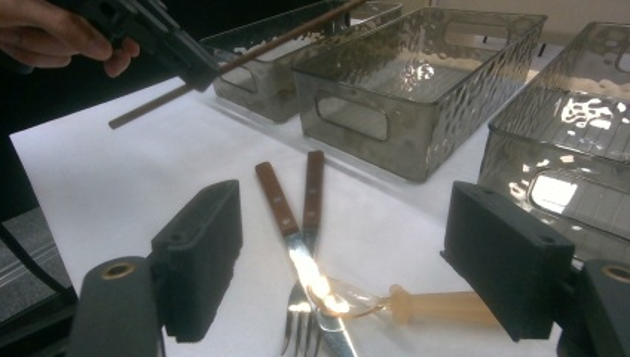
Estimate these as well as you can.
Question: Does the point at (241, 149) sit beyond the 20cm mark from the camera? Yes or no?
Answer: yes

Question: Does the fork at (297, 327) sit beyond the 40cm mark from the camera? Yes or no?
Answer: no

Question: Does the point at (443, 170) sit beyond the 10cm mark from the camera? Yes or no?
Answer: yes

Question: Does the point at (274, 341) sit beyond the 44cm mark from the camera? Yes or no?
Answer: no

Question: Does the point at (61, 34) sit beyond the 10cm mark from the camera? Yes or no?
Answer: yes

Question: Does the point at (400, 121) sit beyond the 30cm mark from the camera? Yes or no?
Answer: no

